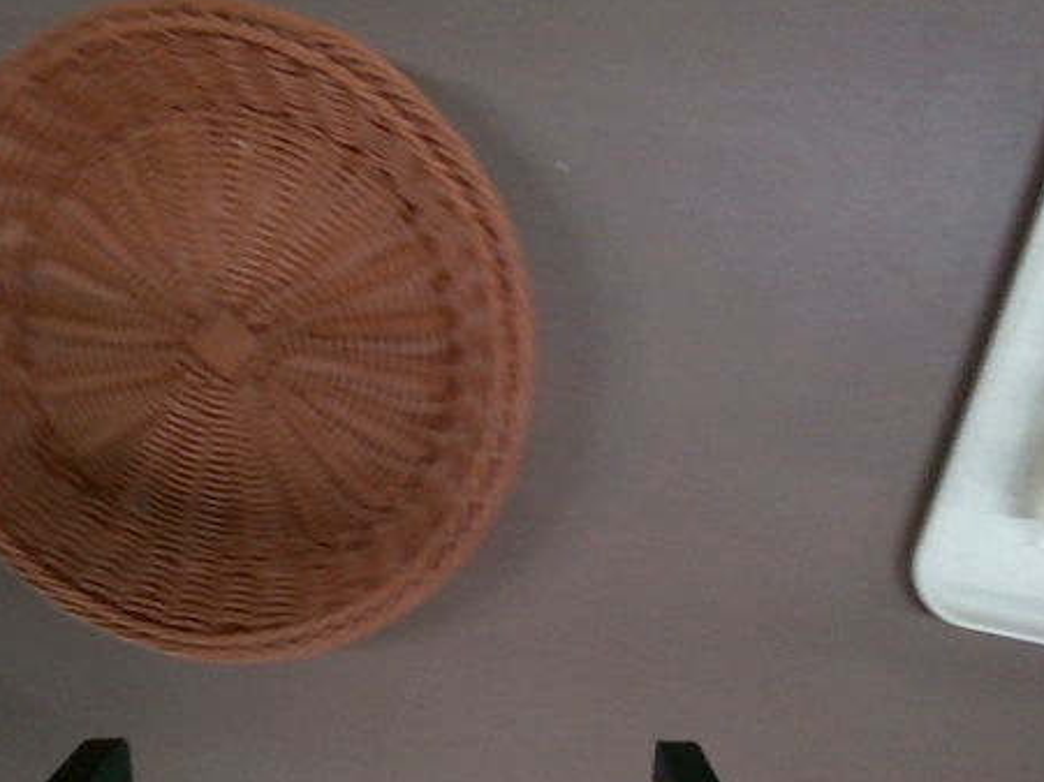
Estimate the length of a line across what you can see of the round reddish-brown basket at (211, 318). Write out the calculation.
True size ~ 28.8 cm
Opposite edges: (37, 40), (392, 617)
Size in the image = sqrt((392 - 37)**2 + (617 - 40)**2) = 677 px
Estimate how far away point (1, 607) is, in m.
0.497
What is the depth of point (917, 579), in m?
0.442
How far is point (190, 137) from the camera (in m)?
0.410
